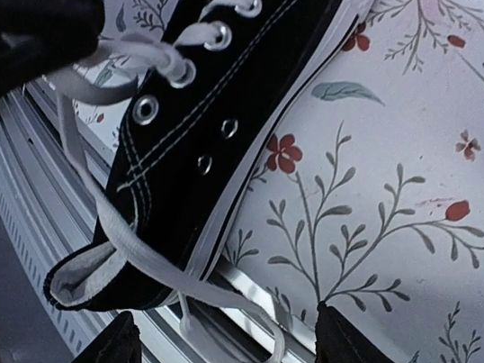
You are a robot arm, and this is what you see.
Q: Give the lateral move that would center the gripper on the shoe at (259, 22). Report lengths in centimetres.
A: 1 to the right
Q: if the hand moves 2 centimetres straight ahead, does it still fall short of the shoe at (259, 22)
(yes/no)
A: Yes.
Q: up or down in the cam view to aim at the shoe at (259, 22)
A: up
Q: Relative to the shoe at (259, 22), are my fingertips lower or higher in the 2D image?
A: Lower.
